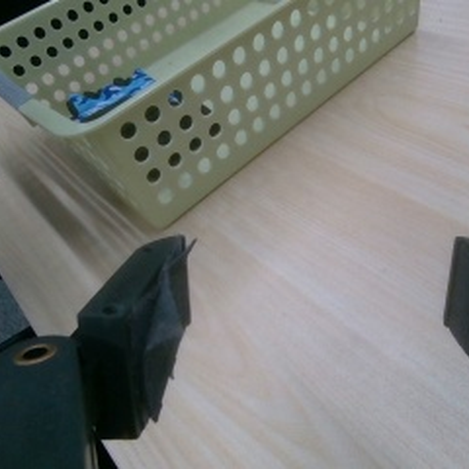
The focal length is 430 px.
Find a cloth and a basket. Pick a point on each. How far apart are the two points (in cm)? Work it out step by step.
Cloth: at (104, 94), depth ≈ 33.3 cm
Basket: at (237, 96), depth ≈ 24.4 cm
Offset in the image plane ≈ 11.7 cm
Depth offset = 33.3 - 24.4 = 8.9 cm
Straight-line distance = sqrt(offset in the image plane^2 + depth offset^2) = sqrt(11.7^2 + 8.9^2) = 14.7 cm
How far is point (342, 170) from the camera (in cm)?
25.8
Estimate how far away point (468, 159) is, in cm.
24.2
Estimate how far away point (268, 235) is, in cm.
23.8
